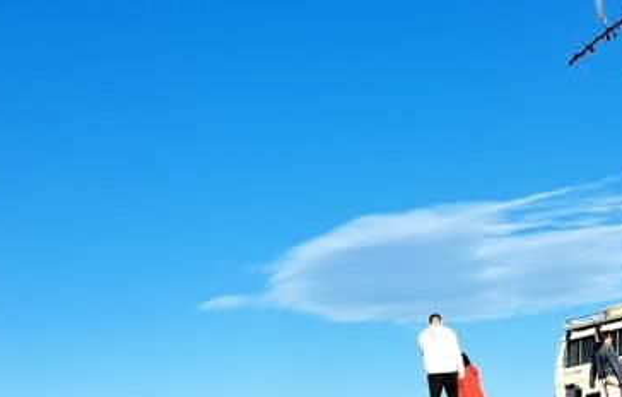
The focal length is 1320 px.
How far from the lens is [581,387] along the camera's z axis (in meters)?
22.4

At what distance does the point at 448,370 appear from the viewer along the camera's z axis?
1800 centimetres

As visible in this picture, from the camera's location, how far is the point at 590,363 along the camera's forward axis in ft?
73.0

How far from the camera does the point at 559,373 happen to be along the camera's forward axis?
2305cm
